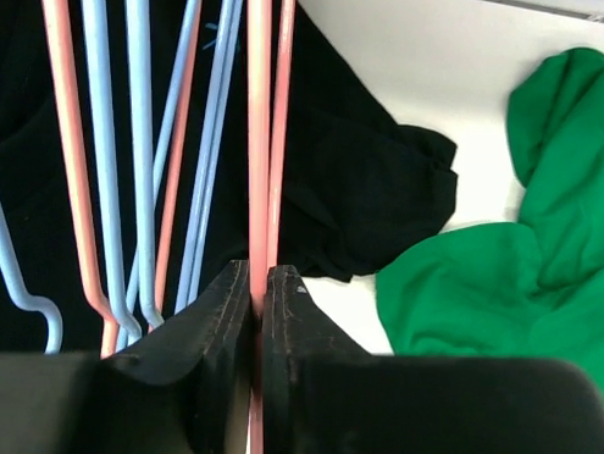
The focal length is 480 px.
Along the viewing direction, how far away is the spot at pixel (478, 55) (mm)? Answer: The depth is 471 mm.
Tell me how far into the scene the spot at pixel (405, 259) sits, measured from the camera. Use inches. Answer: Close to 17.4 in.
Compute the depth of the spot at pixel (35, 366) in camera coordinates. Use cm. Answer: 3.5 cm.
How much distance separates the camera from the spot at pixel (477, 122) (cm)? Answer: The camera is 46.6 cm from the spot at pixel (477, 122).
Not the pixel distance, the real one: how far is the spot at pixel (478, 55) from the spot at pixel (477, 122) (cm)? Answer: Just about 6.8 cm.
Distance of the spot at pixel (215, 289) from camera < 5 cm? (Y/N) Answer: N.
